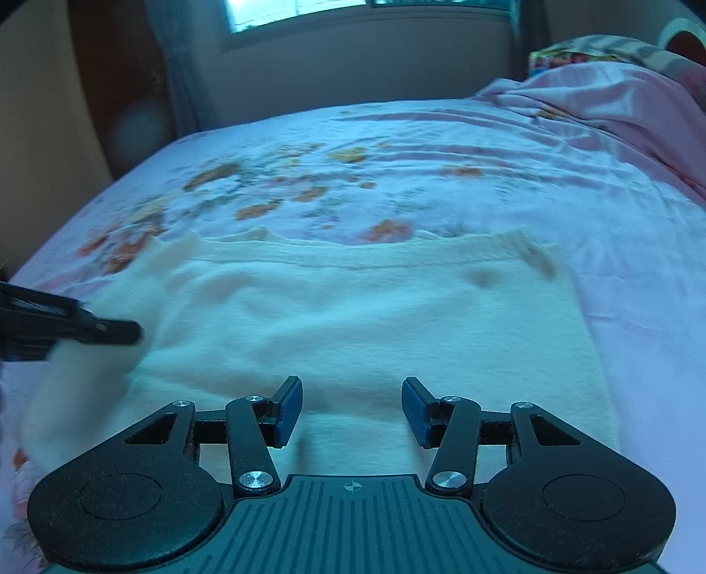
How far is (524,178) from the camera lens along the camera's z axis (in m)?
0.356

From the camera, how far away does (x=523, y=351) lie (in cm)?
18.1

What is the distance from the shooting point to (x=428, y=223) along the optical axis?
0.304 metres

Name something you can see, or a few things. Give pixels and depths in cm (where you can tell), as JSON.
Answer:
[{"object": "rumpled pink cover", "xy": [617, 101]}, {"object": "window", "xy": [298, 9]}, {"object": "pink floral sheet", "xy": [309, 186], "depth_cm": 41.2}, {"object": "small cream knitted garment", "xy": [375, 309], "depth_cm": 22.7}, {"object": "colourful pillow", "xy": [574, 50]}]

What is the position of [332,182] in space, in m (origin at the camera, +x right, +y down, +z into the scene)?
(-0.028, -0.160, 0.412)

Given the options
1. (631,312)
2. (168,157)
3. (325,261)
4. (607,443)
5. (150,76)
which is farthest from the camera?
(150,76)

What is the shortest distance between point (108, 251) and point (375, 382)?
462 mm

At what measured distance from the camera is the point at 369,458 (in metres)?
0.145

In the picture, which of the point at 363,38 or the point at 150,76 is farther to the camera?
the point at 150,76

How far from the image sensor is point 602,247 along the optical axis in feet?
0.790

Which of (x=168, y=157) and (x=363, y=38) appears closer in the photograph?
(x=168, y=157)

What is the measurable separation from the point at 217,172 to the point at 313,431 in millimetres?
565

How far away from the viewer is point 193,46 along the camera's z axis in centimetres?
130.4

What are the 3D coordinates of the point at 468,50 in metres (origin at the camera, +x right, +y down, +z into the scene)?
(0.590, -1.297, 1.228)

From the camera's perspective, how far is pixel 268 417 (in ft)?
0.321

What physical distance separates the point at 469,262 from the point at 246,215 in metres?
0.259

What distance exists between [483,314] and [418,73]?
166.8 centimetres

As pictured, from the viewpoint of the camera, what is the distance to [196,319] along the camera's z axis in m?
0.241
